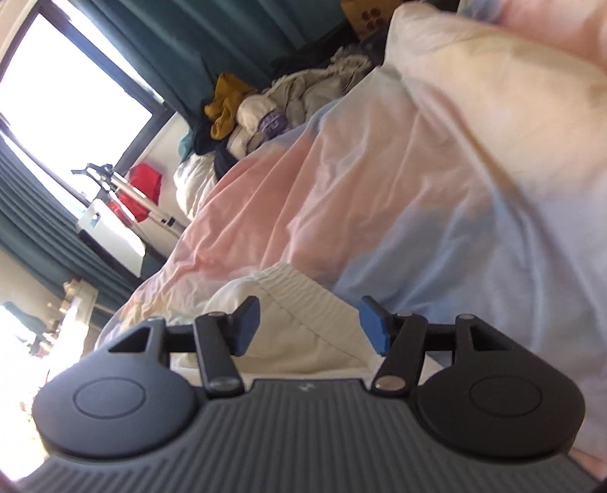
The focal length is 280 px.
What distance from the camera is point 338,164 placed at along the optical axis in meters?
0.389

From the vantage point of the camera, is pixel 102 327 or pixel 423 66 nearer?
pixel 423 66

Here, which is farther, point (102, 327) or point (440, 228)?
point (102, 327)

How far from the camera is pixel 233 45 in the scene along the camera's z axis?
3.743ft

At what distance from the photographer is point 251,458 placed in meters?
0.040

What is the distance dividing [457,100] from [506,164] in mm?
119

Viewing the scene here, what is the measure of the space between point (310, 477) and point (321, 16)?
1688 millimetres

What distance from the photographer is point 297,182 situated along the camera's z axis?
428 mm

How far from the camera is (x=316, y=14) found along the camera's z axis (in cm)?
113.6

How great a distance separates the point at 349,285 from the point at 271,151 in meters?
0.309

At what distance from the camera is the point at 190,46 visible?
1053mm

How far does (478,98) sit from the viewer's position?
23.5cm

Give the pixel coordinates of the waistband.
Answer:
(304, 299)

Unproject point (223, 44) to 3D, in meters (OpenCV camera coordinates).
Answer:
(-0.411, -1.016, 1.124)

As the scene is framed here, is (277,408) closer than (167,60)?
Yes

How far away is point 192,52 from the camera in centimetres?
106.6

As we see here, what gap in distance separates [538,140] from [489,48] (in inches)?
4.90

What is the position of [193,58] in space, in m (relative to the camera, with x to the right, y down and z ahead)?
(-0.548, -0.913, 1.089)
